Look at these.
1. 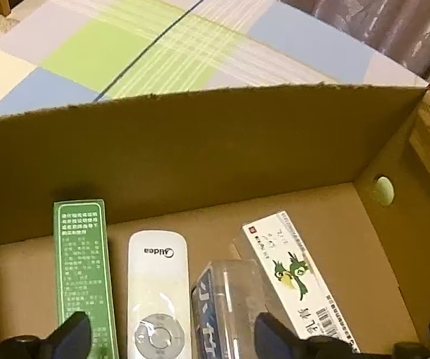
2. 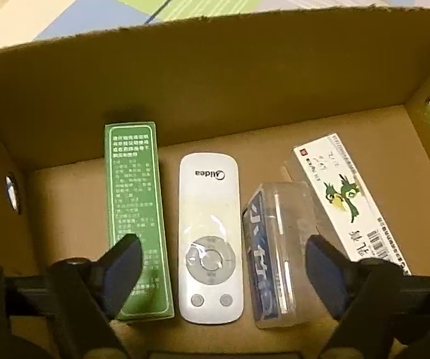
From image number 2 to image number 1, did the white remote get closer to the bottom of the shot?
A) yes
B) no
A
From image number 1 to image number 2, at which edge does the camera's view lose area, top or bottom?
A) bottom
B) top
B
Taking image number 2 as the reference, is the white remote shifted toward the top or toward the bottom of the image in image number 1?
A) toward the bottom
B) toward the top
A
